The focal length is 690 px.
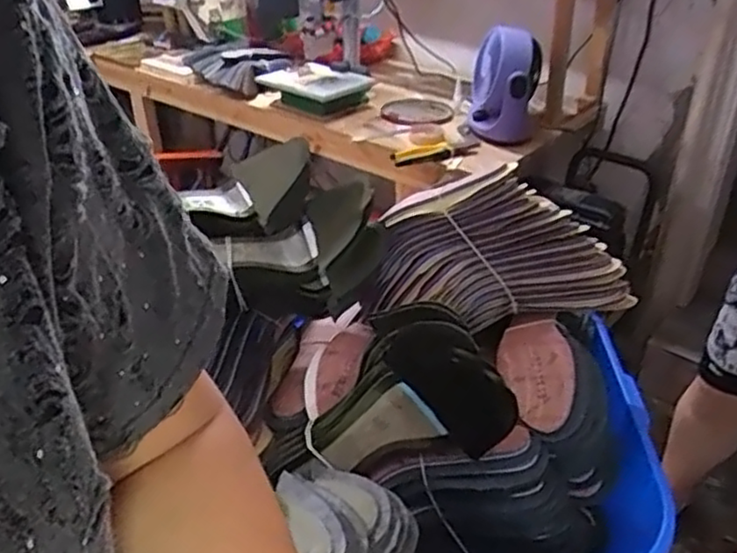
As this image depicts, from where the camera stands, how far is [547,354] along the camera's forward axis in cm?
72.9

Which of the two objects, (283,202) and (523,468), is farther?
(283,202)

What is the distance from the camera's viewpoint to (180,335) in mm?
282

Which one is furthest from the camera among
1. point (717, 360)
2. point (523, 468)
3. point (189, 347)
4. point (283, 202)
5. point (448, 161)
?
point (448, 161)

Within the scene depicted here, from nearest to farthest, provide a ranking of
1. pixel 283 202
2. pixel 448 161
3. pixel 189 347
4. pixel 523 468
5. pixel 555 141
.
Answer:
pixel 189 347 < pixel 523 468 < pixel 283 202 < pixel 448 161 < pixel 555 141

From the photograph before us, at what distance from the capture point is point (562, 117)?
5.734 ft

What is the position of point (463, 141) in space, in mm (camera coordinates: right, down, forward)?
(224, -318, 1636)

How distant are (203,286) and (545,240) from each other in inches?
22.46

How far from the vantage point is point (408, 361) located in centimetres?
65.3

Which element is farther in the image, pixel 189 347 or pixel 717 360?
pixel 717 360

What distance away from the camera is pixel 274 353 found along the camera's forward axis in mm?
835

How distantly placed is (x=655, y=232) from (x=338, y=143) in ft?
3.127

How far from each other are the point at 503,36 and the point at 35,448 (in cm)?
159.4

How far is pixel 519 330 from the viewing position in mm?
775

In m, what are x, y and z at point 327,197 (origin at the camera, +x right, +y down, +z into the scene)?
(-0.048, -0.093, 0.817)

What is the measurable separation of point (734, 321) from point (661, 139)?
845 mm

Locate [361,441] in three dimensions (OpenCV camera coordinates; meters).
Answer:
(-0.006, 0.157, 0.664)

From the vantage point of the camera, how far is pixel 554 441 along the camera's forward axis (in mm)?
690

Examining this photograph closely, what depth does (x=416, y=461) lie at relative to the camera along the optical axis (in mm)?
685

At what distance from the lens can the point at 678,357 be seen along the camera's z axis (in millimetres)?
1845

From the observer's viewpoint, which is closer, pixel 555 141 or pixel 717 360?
pixel 717 360

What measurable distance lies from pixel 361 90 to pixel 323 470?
1346 mm

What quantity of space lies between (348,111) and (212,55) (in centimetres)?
52.2
